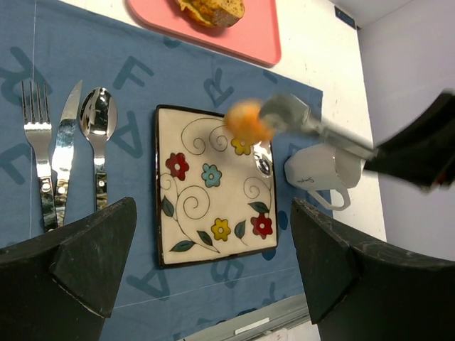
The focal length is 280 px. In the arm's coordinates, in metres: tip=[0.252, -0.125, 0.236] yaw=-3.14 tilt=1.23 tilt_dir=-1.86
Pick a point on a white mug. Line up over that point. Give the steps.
White mug: at (320, 167)
Spot straight below the gripper: (98, 223)
Offset right in the picture ≈ 0.306 m
Offset up in the picture ≈ 0.097 m
Picture right, in the arm's axes = (cos(yaw), sin(yaw)) = (cos(-3.14), sin(-3.14)) = (-1.000, -0.002)
Picture up, in the arm's axes = (-sin(yaw), cos(yaw)) = (0.002, -1.000)
Move = offset right * picture right + offset up * picture up = 0.306 * (-1.000, -0.002) + 0.097 * (0.002, -1.000) = (-0.306, -0.098) m
New position = tip + move = (0.252, -0.125) + (-0.306, -0.098) = (-0.054, -0.223) m
Length of the move = sqrt((-0.306)^2 + (-0.098)^2) = 0.321 m
Already lined up (within 0.02 m)? 0.321 >= 0.02, so no
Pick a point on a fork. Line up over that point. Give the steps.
Fork: at (37, 127)
Spot straight below the gripper: (98, 223)
Offset right in the picture ≈ -0.073 m
Offset up in the picture ≈ 0.097 m
Picture right, in the arm's axes = (cos(yaw), sin(yaw)) = (cos(-3.14), sin(-3.14)) = (-1.000, -0.002)
Picture up, in the arm's axes = (-sin(yaw), cos(yaw)) = (0.002, -1.000)
Move = offset right * picture right + offset up * picture up = -0.073 * (-1.000, -0.002) + 0.097 * (0.002, -1.000) = (0.073, -0.097) m
New position = tip + move = (0.252, -0.125) + (0.073, -0.097) = (0.325, -0.222) m
Length of the move = sqrt(0.073^2 + (-0.097)^2) = 0.121 m
Already lined up (within 0.02 m)? 0.121 >= 0.02, so no
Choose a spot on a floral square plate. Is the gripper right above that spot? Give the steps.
Floral square plate: at (217, 202)
Spot straight below the gripper: (98, 223)
Offset right in the picture ≈ 0.161 m
Offset up in the picture ≈ 0.036 m
Picture right, in the arm's axes = (cos(yaw), sin(yaw)) = (cos(-3.14), sin(-3.14)) = (-1.000, -0.002)
Picture up, in the arm's axes = (-sin(yaw), cos(yaw)) = (0.002, -1.000)
Move = offset right * picture right + offset up * picture up = 0.161 * (-1.000, -0.002) + 0.036 * (0.002, -1.000) = (-0.161, -0.036) m
New position = tip + move = (0.252, -0.125) + (-0.161, -0.036) = (0.091, -0.161) m
Length of the move = sqrt((-0.161)^2 + (-0.036)^2) = 0.165 m
Lined up (within 0.02 m)? 0.165 >= 0.02, so no
